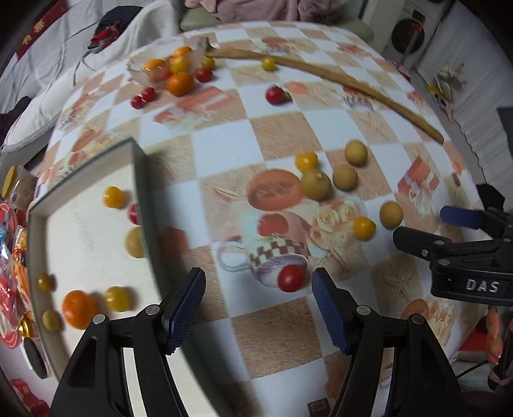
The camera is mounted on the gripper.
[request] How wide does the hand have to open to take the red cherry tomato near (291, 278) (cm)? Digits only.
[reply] 2.2
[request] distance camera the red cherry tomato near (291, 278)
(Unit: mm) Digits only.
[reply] 140
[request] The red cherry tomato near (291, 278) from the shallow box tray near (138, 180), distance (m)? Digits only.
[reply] 0.152
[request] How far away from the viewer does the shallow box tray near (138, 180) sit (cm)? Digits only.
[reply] 14.9
